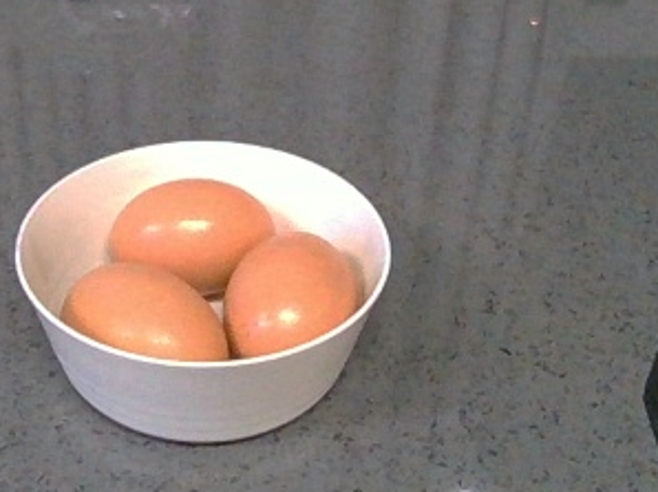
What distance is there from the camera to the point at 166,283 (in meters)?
0.27

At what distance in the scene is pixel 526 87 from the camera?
503 millimetres

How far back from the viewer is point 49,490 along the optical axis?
25.2cm

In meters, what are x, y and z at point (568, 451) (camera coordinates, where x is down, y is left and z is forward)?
(0.062, -0.072, 0.287)

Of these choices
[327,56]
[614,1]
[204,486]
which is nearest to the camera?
[204,486]

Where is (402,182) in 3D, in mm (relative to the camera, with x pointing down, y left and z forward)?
(-30, -33, 407)

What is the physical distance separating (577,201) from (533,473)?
16.1 cm

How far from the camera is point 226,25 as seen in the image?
0.55 m

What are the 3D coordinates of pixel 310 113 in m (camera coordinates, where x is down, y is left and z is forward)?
(-0.069, 0.010, 0.456)

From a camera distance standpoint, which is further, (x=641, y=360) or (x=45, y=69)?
(x=45, y=69)

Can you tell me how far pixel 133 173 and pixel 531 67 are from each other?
0.29m

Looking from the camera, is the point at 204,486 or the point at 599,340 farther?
the point at 599,340

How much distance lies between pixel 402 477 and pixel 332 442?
0.076 ft

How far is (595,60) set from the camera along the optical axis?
53.8cm

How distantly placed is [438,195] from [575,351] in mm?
103

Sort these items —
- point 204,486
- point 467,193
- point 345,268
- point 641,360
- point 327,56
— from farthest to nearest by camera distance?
point 327,56 > point 467,193 > point 641,360 > point 345,268 > point 204,486

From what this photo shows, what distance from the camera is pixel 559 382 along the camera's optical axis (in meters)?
0.31

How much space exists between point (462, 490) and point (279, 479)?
0.174 ft

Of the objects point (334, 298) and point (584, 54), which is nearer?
point (334, 298)

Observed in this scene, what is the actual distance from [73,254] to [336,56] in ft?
0.88

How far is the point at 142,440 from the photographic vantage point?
0.27 meters

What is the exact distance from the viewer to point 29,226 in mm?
274

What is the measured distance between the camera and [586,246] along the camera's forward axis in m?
0.38
